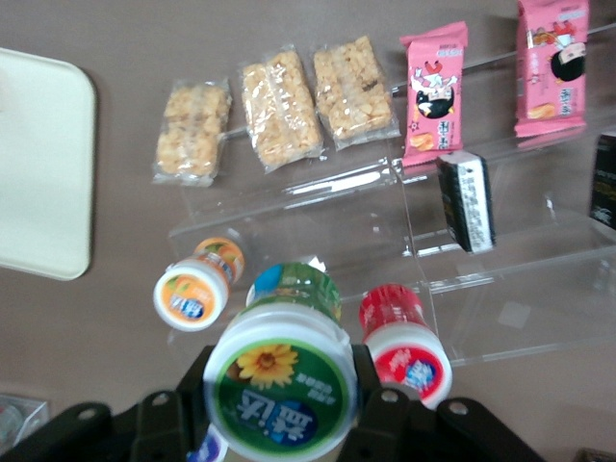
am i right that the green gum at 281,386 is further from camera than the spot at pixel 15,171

no

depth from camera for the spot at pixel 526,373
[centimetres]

47 cm

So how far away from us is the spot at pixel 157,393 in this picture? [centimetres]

11 cm

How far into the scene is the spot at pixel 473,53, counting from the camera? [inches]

15 in

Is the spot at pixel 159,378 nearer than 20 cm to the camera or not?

no

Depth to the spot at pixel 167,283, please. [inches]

11 in

